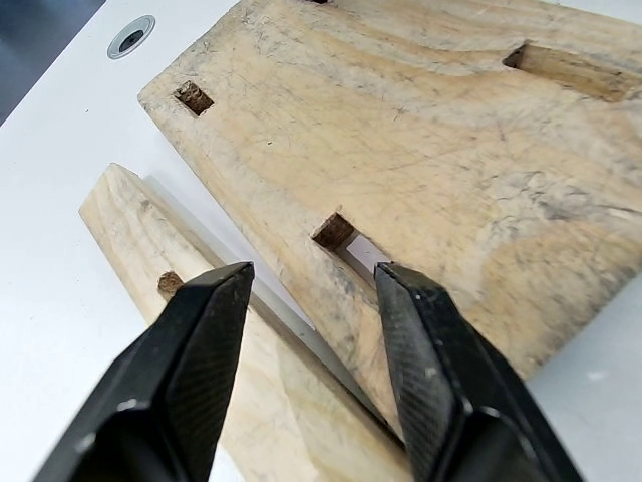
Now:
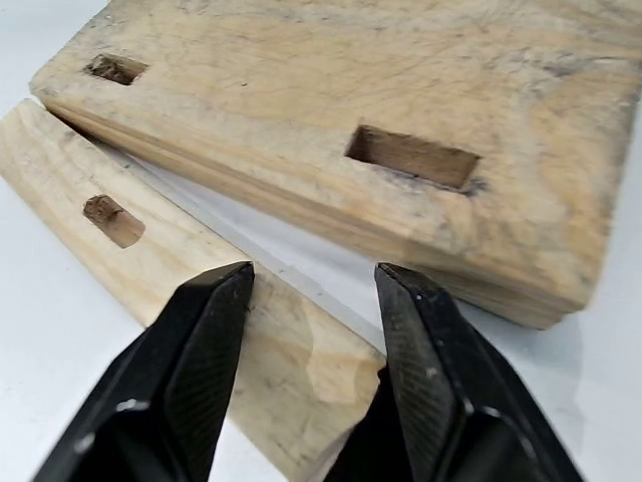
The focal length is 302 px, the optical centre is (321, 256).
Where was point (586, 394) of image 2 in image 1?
out of view
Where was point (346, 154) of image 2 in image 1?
moved
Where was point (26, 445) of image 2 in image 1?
hidden
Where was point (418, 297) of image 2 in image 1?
on the gripper
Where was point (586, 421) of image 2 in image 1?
out of view
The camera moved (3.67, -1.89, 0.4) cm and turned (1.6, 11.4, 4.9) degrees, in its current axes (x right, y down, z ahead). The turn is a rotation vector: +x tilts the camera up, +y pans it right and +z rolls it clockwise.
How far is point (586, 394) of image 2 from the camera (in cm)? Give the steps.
In image 1: out of view, so can't triangulate
Depth ~ 9.0 cm
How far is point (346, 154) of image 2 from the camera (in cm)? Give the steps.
In image 1: it moved, so can't triangulate
Depth ~ 9.9 cm
